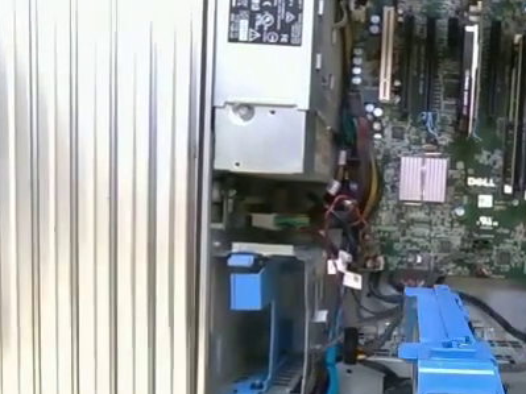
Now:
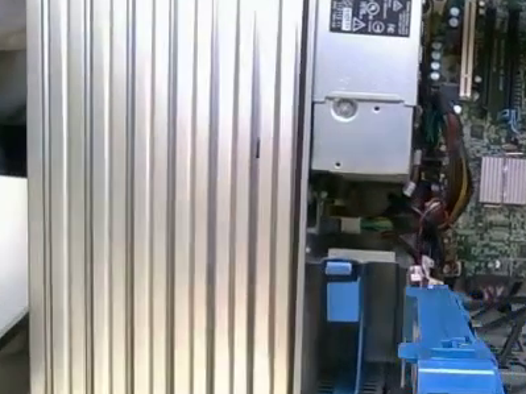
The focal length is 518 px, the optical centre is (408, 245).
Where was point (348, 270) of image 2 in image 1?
[249, 262]
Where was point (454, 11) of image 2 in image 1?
[374, 18]
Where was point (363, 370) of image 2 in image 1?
[277, 358]
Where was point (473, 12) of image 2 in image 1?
[392, 19]
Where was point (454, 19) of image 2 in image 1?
[374, 26]
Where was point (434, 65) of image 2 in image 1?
[355, 70]
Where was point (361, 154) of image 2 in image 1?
[259, 155]
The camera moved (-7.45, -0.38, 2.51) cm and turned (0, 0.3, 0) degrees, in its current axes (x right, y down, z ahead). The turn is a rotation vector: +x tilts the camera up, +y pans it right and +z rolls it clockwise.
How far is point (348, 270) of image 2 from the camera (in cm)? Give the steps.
In image 1: (249, 262)
Lens distortion: small
With the camera's turn undone = (249, 262) rotated by (0, -0.3, 0) degrees = (246, 262)
Shift in x = 246 - 348 = -102 px
Pixels from centre = 246 - 408 = -162 px
Depth = (focal length * move right - pixels from centre * move ahead) / shift = (518 * (-7.45) - (-162) * 2.51) / (-102) = (-3859.1 - (-406.62)) / (-102) = -3452.48 / (-102) = 33.8 cm
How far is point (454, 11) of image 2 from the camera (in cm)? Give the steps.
In image 1: (374, 18)
Lens distortion: small
With the camera's turn undone = (374, 18) rotated by (0, -0.3, 0) degrees = (371, 18)
Shift in x = 371 - 454 = -83 px
Pixels from centre = 371 - 408 = -37 px
Depth = (focal length * move right - pixels from centre * move ahead) / shift = (518 * (-7.45) - (-37) * 2.51) / (-83) = (-3859.1 - (-92.87)) / (-83) = -3766.23 / (-83) = 45.4 cm
